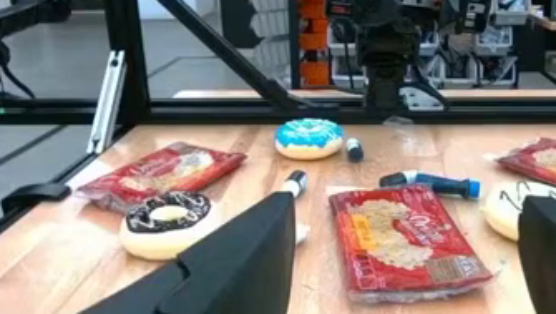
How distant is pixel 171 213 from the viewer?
481 millimetres

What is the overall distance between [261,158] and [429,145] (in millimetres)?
208

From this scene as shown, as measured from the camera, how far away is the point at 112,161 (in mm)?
674

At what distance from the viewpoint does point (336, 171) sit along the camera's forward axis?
60.5 centimetres

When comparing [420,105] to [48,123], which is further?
[48,123]

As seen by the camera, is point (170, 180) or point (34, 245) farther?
point (170, 180)

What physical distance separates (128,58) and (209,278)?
737 millimetres

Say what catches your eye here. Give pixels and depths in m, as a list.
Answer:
- packets (404, 240): 0.428 m

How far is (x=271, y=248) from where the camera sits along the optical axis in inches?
3.47

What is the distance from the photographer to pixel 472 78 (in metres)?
2.224

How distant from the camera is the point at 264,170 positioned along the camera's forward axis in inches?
24.33

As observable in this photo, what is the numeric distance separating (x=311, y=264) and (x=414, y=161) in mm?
236

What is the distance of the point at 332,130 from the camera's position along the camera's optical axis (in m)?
0.650

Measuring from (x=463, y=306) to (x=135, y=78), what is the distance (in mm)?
566

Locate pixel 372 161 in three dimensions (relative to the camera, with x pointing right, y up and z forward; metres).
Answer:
(0.112, -0.006, 0.624)

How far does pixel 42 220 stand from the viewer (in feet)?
1.792

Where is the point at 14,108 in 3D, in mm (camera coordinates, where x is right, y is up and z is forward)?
(-387, 74, 853)

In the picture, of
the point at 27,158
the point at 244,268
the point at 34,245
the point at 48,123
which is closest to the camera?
the point at 244,268
